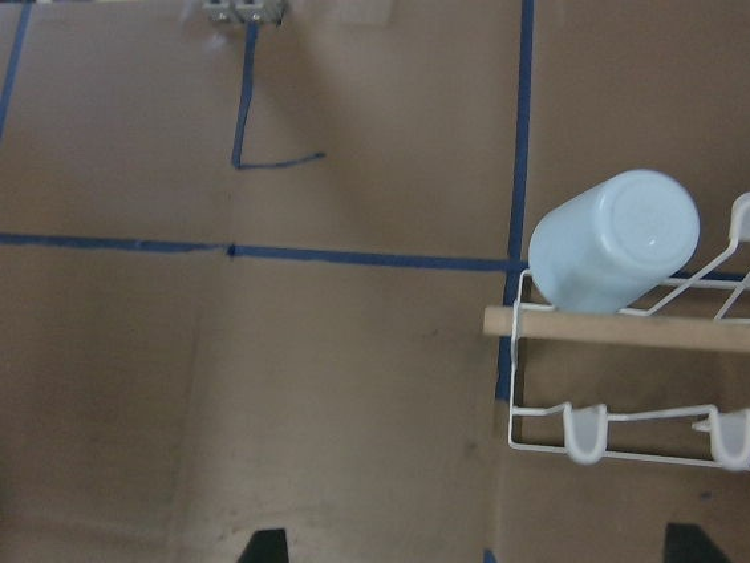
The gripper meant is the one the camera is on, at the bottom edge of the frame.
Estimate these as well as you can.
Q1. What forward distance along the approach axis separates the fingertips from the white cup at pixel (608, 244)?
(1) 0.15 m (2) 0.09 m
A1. 1

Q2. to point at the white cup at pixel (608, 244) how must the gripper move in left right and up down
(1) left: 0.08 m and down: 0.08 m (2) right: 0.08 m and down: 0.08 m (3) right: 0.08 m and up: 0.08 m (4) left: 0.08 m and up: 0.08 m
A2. 3

